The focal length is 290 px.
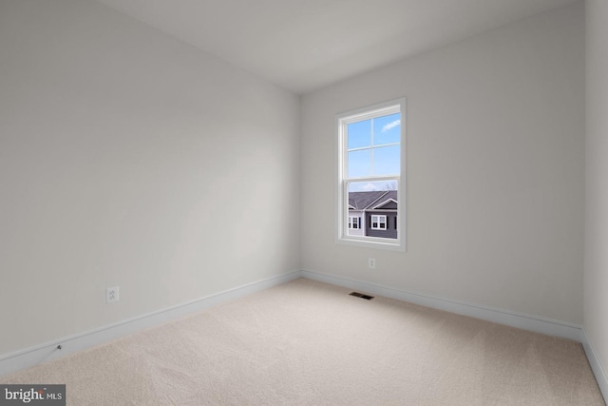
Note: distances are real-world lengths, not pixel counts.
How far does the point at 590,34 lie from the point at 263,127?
10.3 feet

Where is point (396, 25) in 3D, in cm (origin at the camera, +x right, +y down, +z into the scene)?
(85, -163, 264)

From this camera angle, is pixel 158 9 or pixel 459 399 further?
pixel 158 9

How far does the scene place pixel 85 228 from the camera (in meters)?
2.28

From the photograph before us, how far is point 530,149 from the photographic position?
2520 mm

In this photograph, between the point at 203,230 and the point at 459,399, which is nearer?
the point at 459,399

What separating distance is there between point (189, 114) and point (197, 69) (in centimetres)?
50

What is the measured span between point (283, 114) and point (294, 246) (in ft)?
6.30

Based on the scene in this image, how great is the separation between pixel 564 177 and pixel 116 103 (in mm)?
3811

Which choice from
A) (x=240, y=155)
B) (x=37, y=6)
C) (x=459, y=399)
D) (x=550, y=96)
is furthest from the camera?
(x=240, y=155)

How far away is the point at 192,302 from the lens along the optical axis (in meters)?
2.98

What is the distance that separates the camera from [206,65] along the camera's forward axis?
311 centimetres

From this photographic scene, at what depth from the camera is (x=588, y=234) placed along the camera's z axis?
85.4 inches

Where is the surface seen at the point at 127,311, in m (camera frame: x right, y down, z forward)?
(-1.55, 0.95, 2.52)

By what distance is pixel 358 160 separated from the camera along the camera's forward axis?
12.6 feet

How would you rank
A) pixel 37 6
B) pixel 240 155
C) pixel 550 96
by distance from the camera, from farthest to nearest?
pixel 240 155
pixel 550 96
pixel 37 6

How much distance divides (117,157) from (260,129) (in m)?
1.74

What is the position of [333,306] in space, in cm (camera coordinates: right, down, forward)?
(33, 113, 313)

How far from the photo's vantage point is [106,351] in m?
2.21

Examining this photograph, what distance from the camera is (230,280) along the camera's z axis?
11.0 feet

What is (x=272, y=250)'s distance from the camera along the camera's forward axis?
12.8ft

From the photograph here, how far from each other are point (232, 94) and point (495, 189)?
117 inches

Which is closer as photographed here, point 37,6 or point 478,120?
point 37,6
